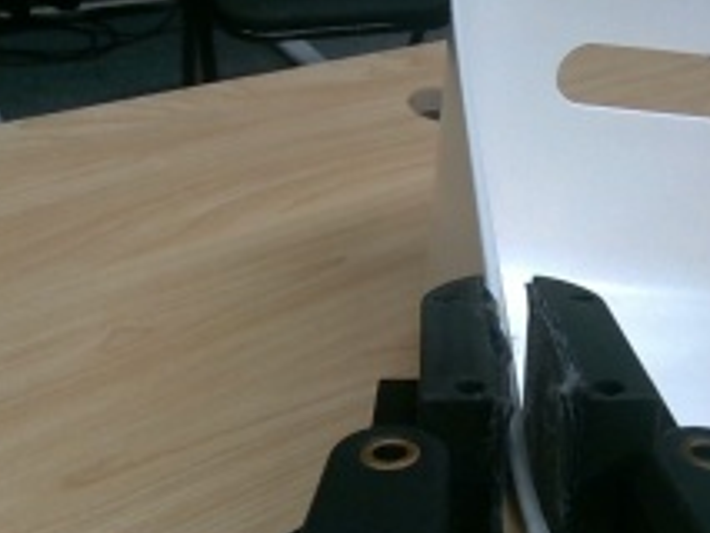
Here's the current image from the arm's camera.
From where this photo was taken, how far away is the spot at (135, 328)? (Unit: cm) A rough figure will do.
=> 30
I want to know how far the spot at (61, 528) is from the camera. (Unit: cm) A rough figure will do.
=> 23
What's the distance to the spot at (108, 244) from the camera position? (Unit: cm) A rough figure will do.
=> 34
